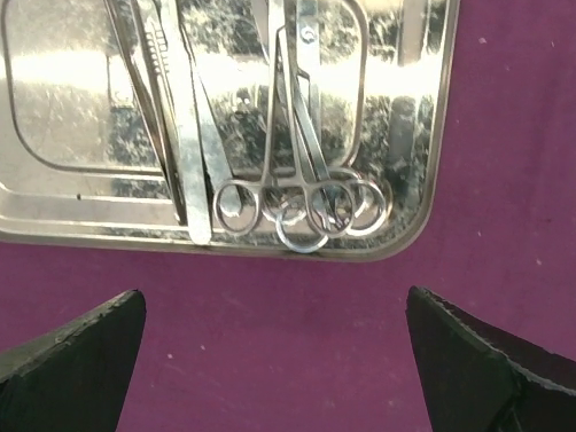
Am I right that the surface at (x=64, y=335) is closer to the camera than the surface at (x=29, y=309), or not? -> Yes
What is the distance between the camera and the surface at (x=535, y=108)? -> 20.9 centimeters
Between the surface at (x=477, y=24) and the surface at (x=29, y=309), how far is it? -> 27.6 centimeters
Compute the depth of the surface at (x=135, y=92) in camera coordinates. -> 21.7 centimeters
Checking: how far is the surface at (x=185, y=216) from my camera right now? -> 23.1 centimeters
Tell me if the surface at (x=477, y=24) is nearer to the camera than 10 centimeters. -> No
